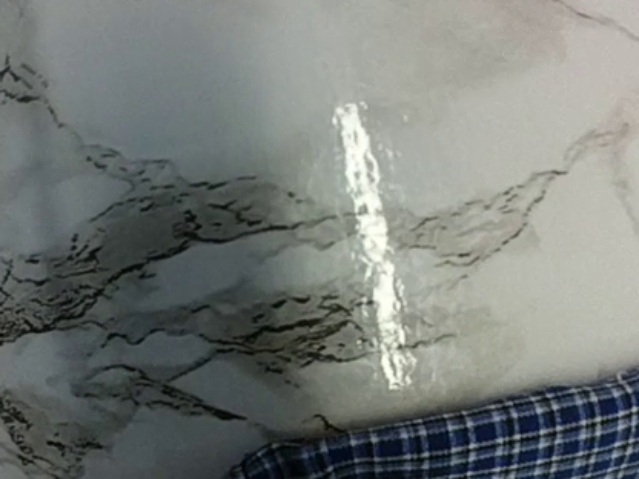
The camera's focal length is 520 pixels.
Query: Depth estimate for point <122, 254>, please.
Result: approximately 3.7 in
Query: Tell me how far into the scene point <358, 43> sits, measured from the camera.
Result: approximately 3.8 in
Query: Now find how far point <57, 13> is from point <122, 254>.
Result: approximately 2.1 in
